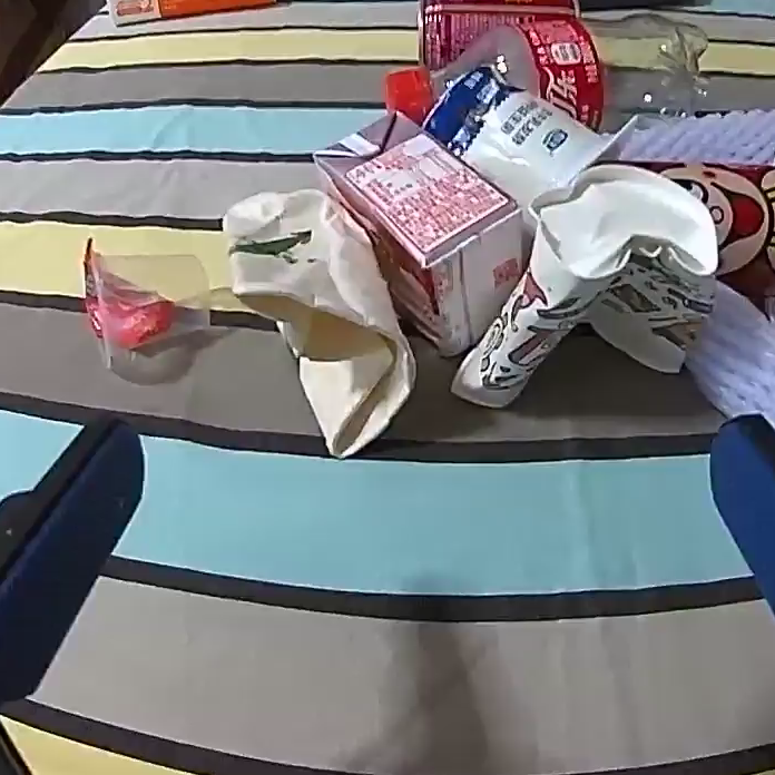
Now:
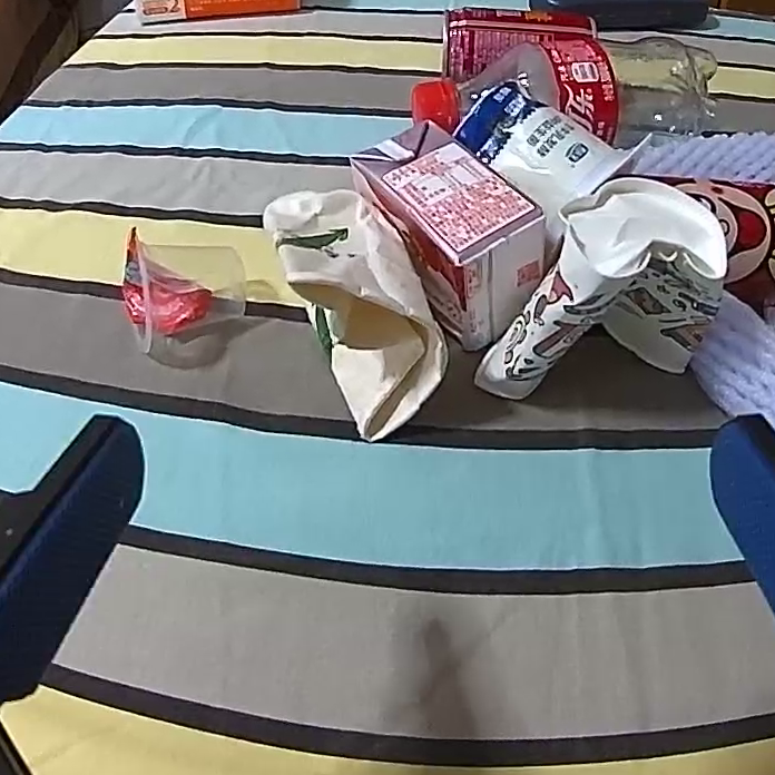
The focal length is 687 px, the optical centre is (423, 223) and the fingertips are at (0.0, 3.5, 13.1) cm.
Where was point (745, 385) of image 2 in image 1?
[744, 386]
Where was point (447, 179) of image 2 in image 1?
[414, 174]
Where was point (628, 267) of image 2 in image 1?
[606, 266]
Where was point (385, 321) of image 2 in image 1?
[348, 330]
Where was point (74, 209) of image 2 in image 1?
[41, 220]
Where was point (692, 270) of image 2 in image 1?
[678, 265]
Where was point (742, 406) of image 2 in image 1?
[741, 408]
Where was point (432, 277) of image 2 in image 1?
[404, 279]
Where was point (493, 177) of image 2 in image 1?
[464, 170]
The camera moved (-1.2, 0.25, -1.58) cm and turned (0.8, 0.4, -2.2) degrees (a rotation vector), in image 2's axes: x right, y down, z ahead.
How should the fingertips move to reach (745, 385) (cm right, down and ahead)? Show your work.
Same point in image 1: (744, 386)
Lens distortion: large, but it has little effect on this depth
Without the rotation = (744, 386) rotated by (-0.8, -0.4, 2.2) degrees = (733, 408)
Disparity in y = 408 - 385 = 23 px
Pixels from centre = 408 - 223 = 185 px
Depth = (focal length * move down - pixels from centre * move ahead) / disparity = (687 * 0.25 - 185 * (-1.58)) / 23 = (171.75 - (-292.3)) / 23 = 464.05 / 23 = 20.2 cm
Right of the camera ~ 10.5 cm
Down from the camera ~ 5.3 cm
Offset = (right, down, depth) - fingertips = (10.5, 5.3, 20.2) - (0.0, 3.5, 13.1) = (10.5, 1.8, 7.1) cm
Would the fingertips close on that exact spot? no
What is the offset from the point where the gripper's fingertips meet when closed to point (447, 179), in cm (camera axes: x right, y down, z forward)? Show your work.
Same point in image 1: (414, 174)
Lens distortion: small
Without the rotation = (414, 174) rotated by (-0.8, -0.4, 2.2) degrees = (411, 183)
Disparity in x = 411 - 447 = -36 px
Pixels from centre = 411 - 423 = -12 px
Depth = (focal length * move right - pixels from centre * move ahead) / disparity = (687 * (-1.2) - (-12) * (-1.58)) / (-36) = (-824.4 - 18.96) / (-36) = -843.36 / (-36) = 23.4 cm
Right of the camera = (x - centre x) * depth / focal length = (447 - 423) * 23.4 / 687 = 0.8 cm
Down from the camera = (y - centre y) * depth / focal length = (179 - 223) * 23.4 / 687 = -1.5 cm
Offset = (right, down, depth) - fingertips = (0.8, -1.5, 23.4) - (0.0, 3.5, 13.1) = (0.8, -5.0, 10.3) cm
Would the fingertips close on that exact spot? no
